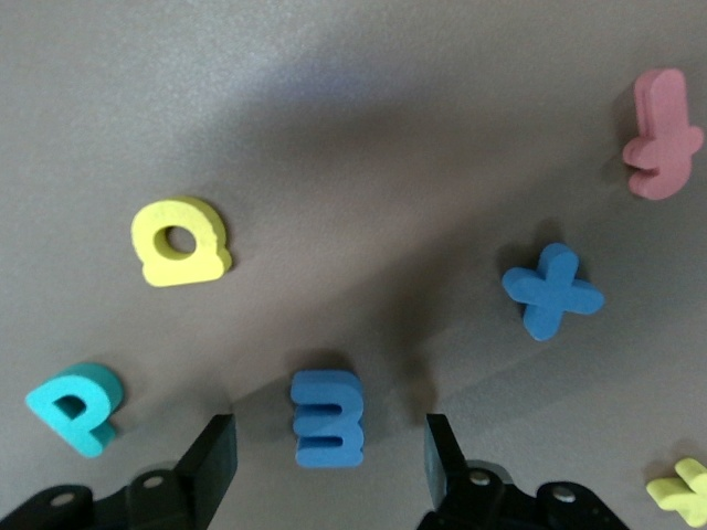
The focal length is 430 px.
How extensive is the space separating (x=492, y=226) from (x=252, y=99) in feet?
0.258

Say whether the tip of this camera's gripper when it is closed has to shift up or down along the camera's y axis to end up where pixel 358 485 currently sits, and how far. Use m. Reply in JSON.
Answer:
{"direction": "down", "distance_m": 0.022}

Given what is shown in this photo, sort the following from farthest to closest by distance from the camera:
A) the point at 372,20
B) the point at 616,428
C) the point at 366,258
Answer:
1. the point at 616,428
2. the point at 366,258
3. the point at 372,20

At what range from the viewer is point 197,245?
124 millimetres

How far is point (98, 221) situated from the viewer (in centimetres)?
12.8

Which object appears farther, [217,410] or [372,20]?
[217,410]

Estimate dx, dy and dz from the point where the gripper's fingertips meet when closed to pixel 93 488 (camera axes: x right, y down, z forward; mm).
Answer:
(-92, 23, 0)

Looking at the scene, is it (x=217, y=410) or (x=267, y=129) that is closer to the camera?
(x=267, y=129)

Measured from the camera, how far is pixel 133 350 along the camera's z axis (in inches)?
5.65

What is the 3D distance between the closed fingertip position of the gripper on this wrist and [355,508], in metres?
0.035

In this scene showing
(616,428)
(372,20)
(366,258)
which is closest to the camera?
(372,20)

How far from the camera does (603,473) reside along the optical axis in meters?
0.166

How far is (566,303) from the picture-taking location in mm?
133

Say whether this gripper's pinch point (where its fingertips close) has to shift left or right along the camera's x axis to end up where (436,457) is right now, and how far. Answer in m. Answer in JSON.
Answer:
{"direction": "right", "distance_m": 0.034}

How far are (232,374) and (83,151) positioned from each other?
8.2 centimetres

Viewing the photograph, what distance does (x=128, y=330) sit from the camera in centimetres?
14.1

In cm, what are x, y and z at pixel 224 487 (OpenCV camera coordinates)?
(-4.5, 7.4, 14.4)

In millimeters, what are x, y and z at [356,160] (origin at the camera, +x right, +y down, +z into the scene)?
(0, -31, 123)

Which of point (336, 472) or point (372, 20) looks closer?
point (372, 20)

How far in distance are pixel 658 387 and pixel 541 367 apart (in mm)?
45

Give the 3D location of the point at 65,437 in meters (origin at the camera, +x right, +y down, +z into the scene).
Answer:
(-0.100, 0.057, 0.145)

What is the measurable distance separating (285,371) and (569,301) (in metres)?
0.095

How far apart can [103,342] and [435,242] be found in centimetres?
11.5

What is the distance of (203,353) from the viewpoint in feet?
0.473

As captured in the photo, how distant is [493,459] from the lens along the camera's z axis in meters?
0.163

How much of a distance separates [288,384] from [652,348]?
12.6 cm

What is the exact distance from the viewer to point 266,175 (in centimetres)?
12.4
